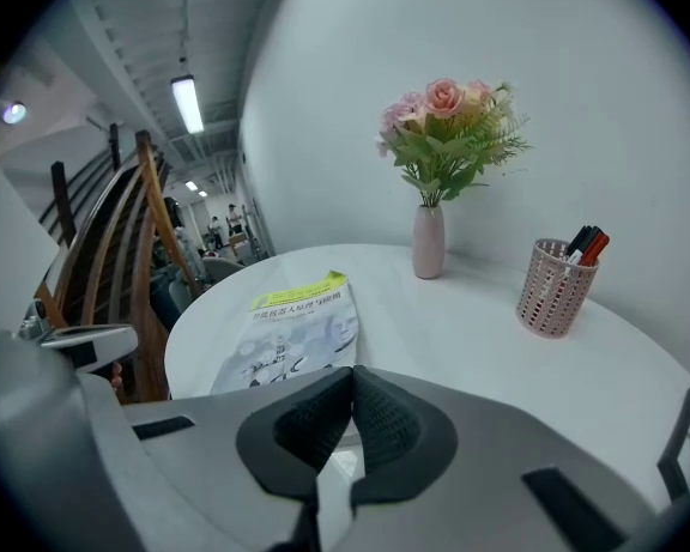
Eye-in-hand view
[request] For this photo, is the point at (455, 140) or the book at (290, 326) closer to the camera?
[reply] the point at (455, 140)
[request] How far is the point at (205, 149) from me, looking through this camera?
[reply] ~2.766 metres
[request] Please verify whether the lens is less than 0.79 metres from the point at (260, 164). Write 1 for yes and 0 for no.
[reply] 0
